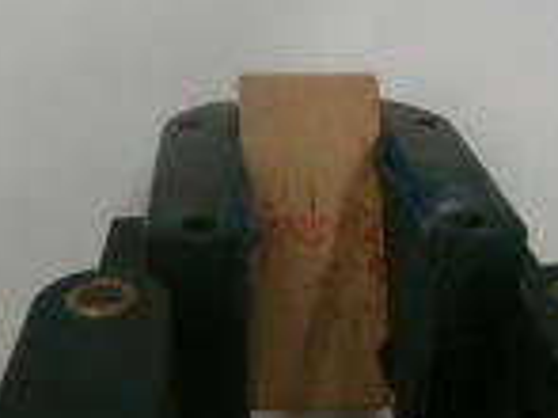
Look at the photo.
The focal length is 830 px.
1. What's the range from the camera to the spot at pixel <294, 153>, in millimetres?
~97 mm
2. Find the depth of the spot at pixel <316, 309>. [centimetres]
~9.5 cm
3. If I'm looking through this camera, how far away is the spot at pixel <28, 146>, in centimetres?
~11.1 cm
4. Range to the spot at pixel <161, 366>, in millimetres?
~67 mm
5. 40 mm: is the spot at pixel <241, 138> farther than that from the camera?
Yes
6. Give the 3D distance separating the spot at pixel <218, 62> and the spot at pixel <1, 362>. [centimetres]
~4.9 cm
